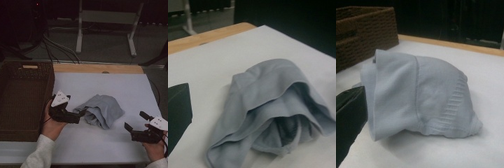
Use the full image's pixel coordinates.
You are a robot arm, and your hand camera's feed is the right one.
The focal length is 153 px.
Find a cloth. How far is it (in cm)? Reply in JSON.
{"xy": [424, 94], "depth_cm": 20.1}
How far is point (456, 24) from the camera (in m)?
1.82
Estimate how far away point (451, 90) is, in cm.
20.5
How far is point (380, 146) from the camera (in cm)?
21.0
